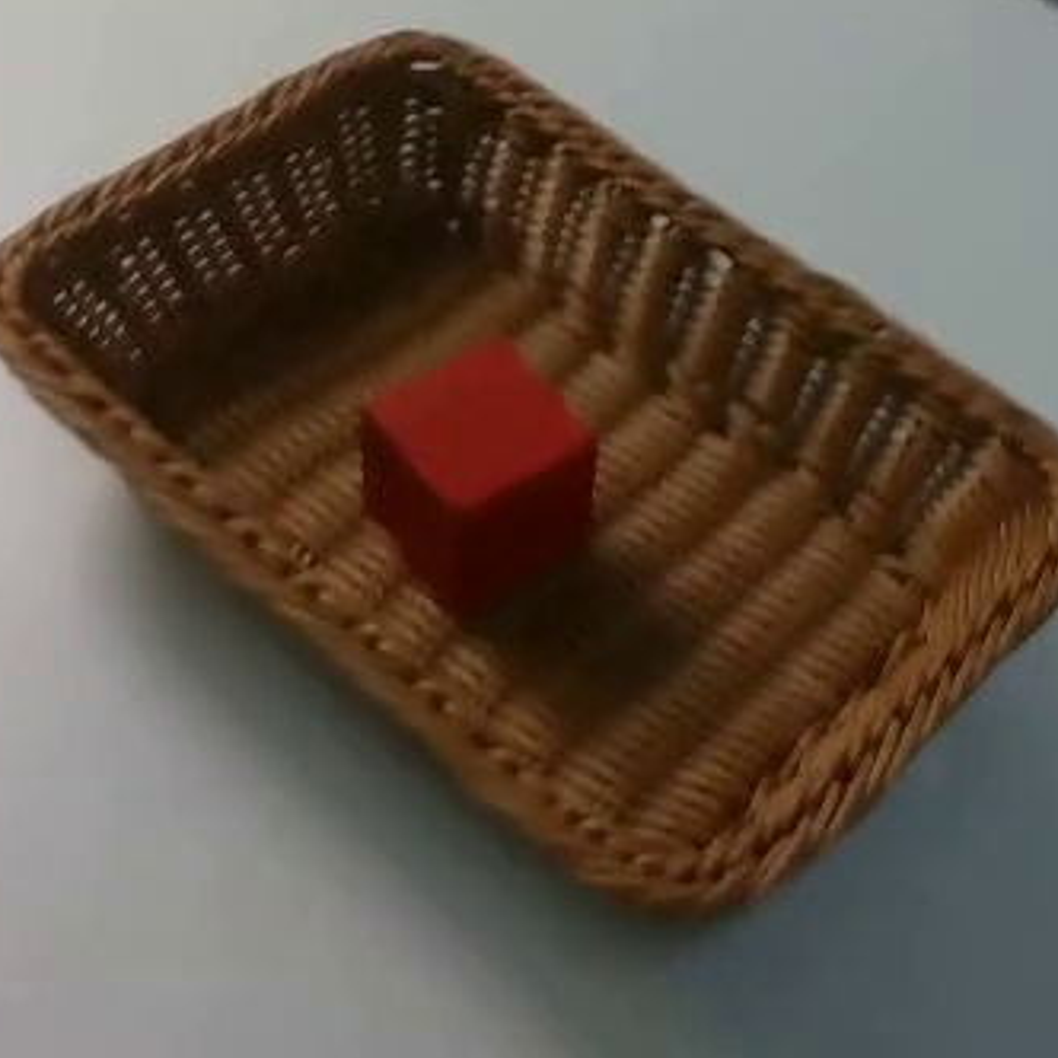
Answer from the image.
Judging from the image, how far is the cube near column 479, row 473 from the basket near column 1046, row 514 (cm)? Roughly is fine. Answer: They're about 15 centimetres apart.
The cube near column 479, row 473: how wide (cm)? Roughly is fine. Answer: Around 7 centimetres across.
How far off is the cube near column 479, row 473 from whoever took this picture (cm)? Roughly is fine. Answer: Close to 53 centimetres.
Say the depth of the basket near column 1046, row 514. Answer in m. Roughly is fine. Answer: Estimated at 0.52 metres.
